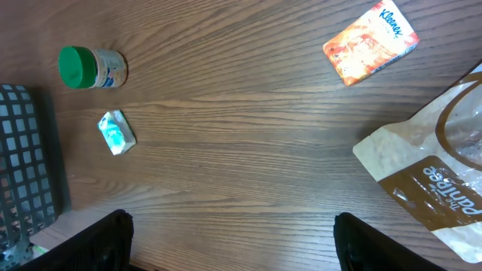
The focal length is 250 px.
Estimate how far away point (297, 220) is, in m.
0.346
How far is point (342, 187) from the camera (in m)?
0.307
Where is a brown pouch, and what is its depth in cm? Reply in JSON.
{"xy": [419, 155], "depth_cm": 22.3}
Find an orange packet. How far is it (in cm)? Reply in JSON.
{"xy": [379, 38], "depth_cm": 23.6}
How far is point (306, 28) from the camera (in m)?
0.292
